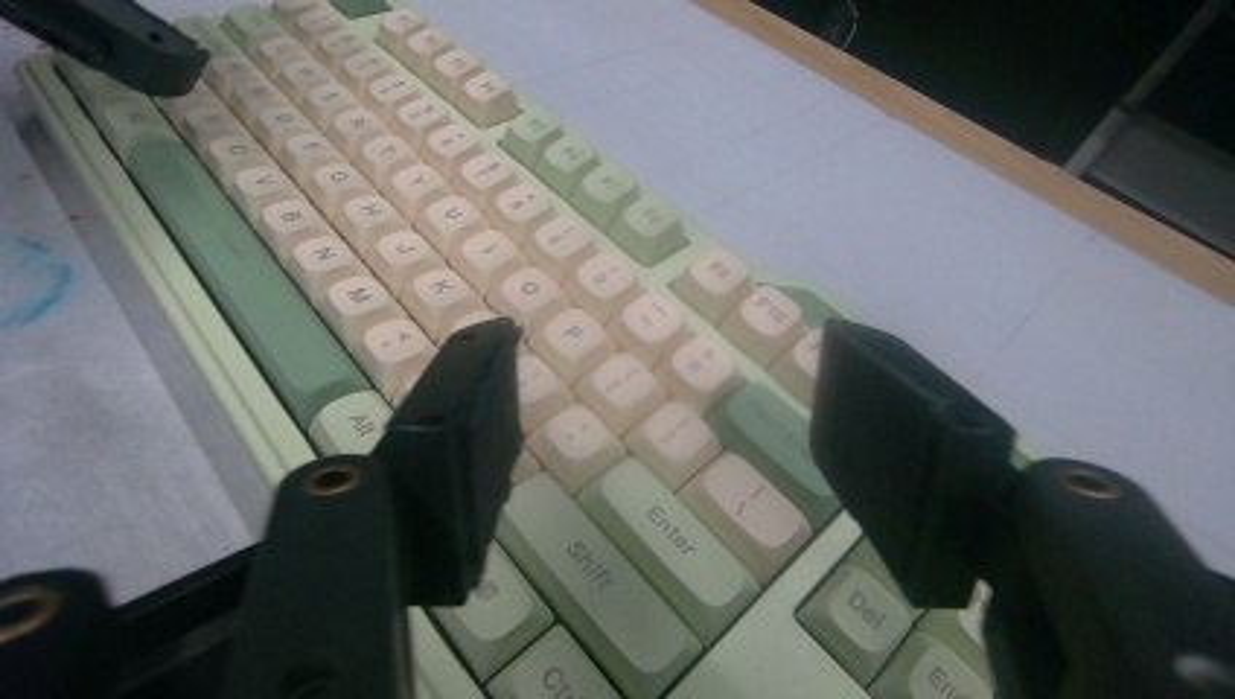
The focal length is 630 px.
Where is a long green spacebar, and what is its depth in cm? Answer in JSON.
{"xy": [307, 365], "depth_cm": 14.8}
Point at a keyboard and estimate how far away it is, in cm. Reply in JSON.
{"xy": [353, 202], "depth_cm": 18.4}
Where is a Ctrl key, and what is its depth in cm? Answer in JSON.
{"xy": [551, 671], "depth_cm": 11.4}
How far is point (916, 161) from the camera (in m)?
0.32
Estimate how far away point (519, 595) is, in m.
0.12
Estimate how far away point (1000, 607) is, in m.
0.07
